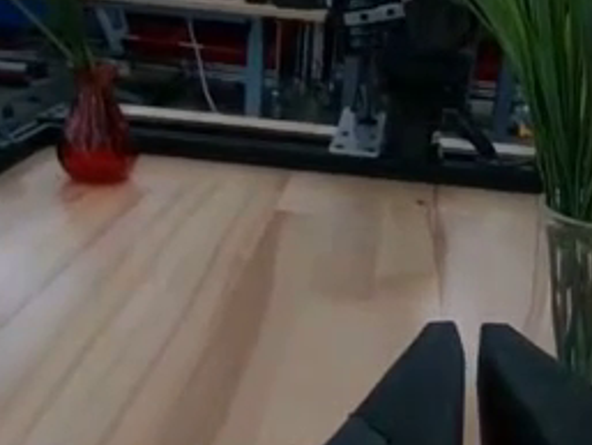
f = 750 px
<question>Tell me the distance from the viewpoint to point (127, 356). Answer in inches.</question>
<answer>17.2 inches</answer>
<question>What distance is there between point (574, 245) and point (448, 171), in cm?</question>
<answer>48.9 centimetres</answer>
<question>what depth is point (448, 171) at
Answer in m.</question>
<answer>0.753 metres</answer>
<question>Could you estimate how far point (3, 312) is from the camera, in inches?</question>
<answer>19.0 inches</answer>
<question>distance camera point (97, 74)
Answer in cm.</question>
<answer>68.2 centimetres</answer>
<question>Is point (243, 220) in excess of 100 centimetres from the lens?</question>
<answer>no</answer>
